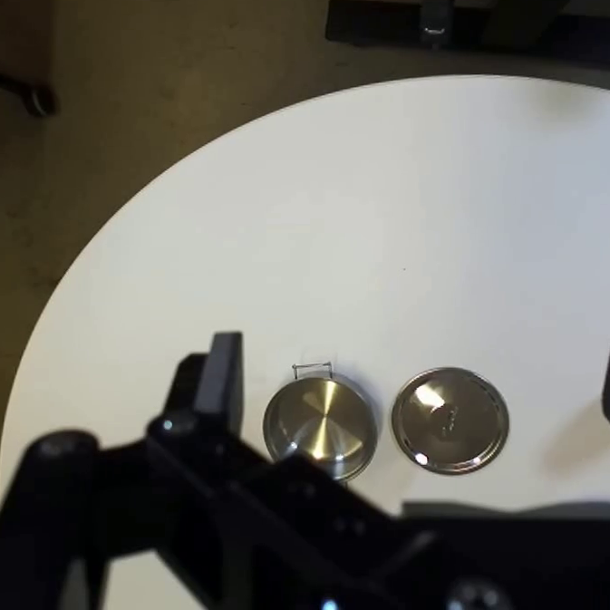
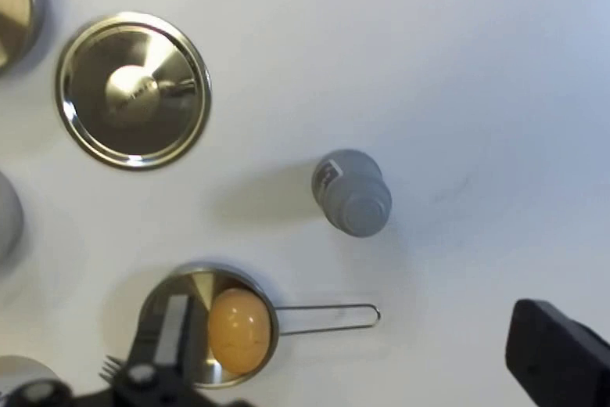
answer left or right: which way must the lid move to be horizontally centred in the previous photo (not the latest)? left
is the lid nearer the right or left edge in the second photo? left
